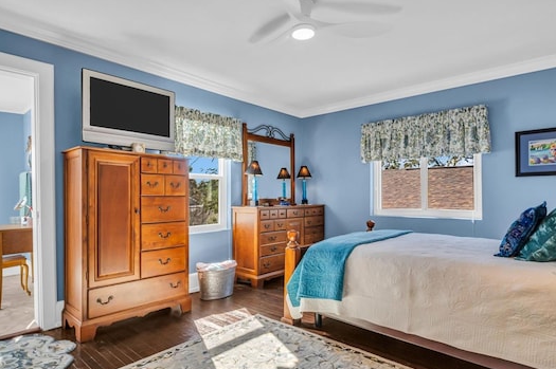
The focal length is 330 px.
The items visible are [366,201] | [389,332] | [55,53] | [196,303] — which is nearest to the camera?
[389,332]

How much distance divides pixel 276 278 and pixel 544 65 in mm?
3939

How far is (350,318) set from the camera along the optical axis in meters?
2.64

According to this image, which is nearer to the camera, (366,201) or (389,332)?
(389,332)

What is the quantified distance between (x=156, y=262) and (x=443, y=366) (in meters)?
2.43

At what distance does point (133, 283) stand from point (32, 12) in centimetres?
232

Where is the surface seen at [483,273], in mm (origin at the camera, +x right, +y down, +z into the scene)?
(1253, 545, 2056)

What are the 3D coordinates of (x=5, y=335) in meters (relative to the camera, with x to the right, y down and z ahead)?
(-2.24, 1.25, 2.64)

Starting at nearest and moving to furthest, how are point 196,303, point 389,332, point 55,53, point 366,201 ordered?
point 389,332, point 55,53, point 196,303, point 366,201

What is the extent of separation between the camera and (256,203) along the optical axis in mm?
4670

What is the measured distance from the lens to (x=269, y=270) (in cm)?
433

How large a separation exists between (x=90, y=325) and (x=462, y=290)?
2730 millimetres

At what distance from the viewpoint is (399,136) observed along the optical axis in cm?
451

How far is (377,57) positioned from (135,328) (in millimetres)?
3504

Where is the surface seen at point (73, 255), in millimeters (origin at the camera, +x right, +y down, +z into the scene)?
(-1736, 602, 2760)

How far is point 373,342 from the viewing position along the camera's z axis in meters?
2.62

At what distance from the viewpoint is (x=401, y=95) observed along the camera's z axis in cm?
458

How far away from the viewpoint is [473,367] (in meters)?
2.26

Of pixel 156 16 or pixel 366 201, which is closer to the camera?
pixel 156 16

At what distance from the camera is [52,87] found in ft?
9.52

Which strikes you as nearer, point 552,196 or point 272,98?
point 552,196

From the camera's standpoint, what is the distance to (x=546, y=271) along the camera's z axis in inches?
76.4

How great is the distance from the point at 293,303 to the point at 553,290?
5.72 ft
